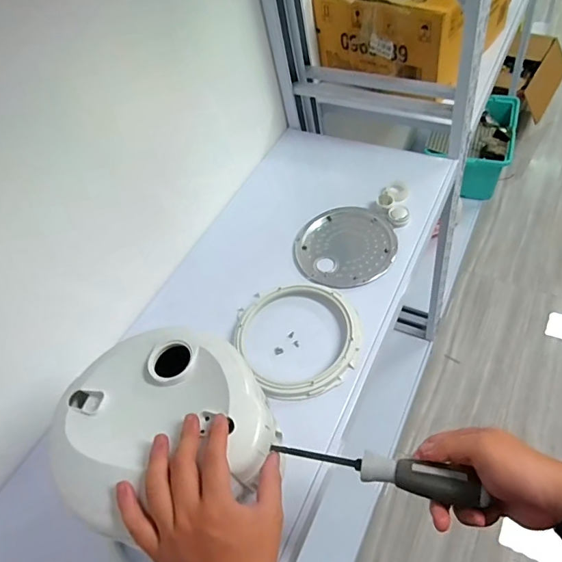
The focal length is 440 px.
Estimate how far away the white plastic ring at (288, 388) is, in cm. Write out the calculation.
Opposite edges: (231, 341), (360, 340)
Actual size: about 20.2 cm
Apparent size = sqrt((360 - 231)^2 + (341 - 340)^2) = 129 px
Distance = focal length * actual size / apparent size = 440 * 20.2 / 129 = 68.9 cm
